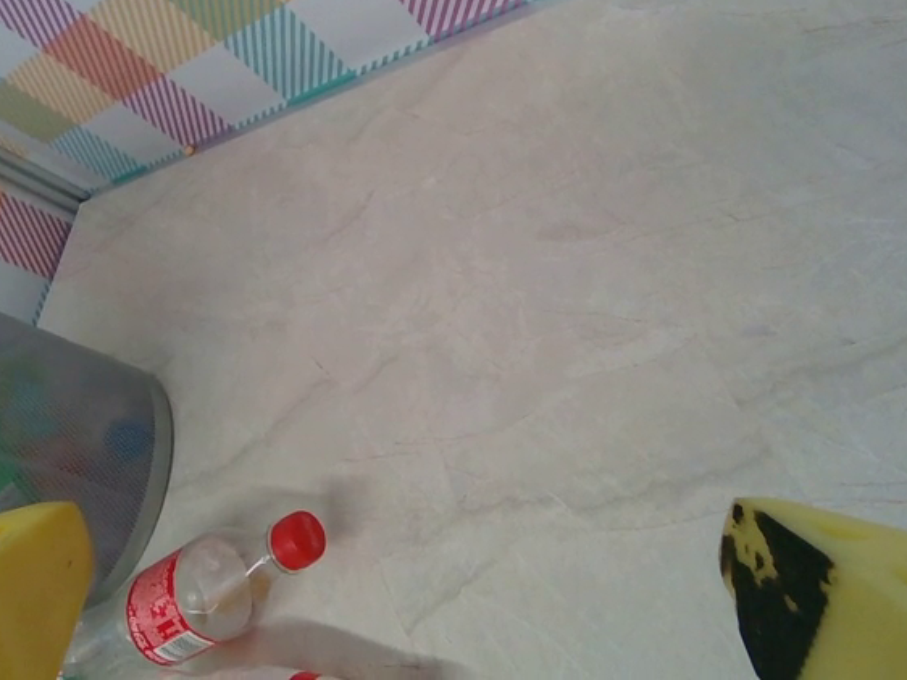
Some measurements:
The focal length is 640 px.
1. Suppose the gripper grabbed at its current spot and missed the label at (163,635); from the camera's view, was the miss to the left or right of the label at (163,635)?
right
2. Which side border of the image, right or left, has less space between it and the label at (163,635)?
left
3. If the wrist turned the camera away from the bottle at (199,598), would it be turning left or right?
right
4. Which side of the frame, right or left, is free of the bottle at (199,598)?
right
